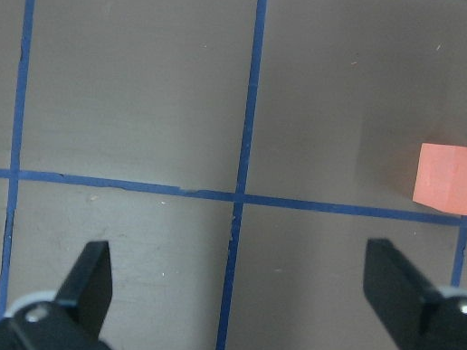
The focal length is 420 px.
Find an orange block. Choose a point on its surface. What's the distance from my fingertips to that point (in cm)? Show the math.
Where the fingertips would meet: at (236, 251), depth ≈ 15.9 cm
Orange block: at (451, 185), depth ≈ 39.0 cm
Ahead = object depth - fingertip depth = 39.0 - 15.9 = 23.1 cm
Right of the fingertips ≈ 21.5 cm
Down from the fingertips ≈ -0.4 cm
Distance = √(ahead² + right² + down²) = √(23.1² + 21.5² + (-0.4)²) = 31.6 cm
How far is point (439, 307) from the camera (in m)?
0.10
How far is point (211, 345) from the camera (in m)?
0.46
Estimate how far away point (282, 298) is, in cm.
45.5
